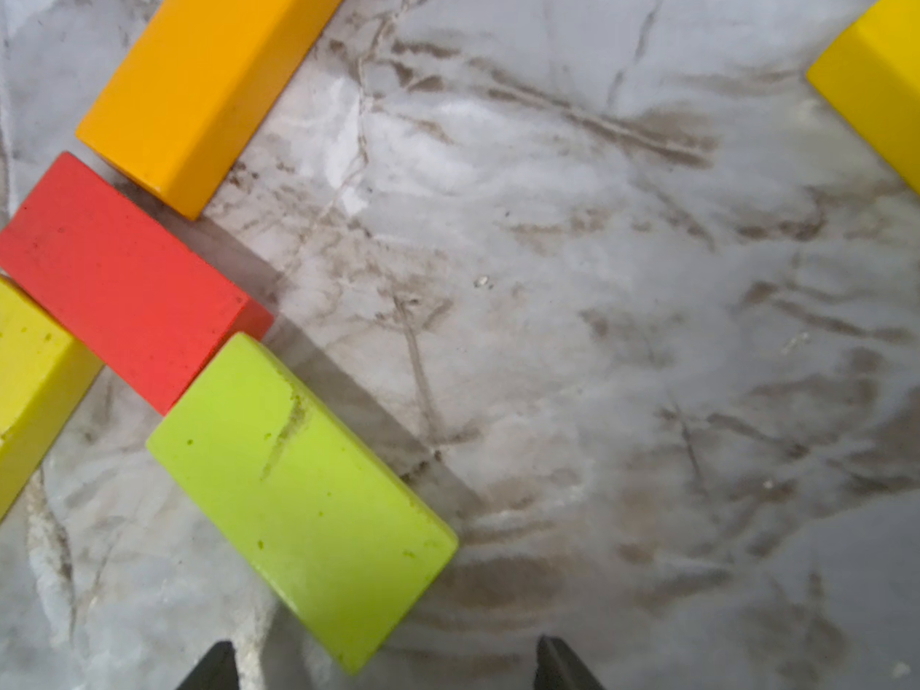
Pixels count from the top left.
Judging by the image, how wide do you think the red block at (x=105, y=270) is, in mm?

roughly 29 mm

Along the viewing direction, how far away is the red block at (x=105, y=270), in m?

roughly 0.108 m

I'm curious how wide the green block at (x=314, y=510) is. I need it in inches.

roughly 1.2 in

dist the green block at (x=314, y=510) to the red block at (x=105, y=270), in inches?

roughly 2.7 in

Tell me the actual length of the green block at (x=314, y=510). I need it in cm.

roughly 5.9 cm

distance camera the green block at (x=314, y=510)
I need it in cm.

roughly 9.4 cm

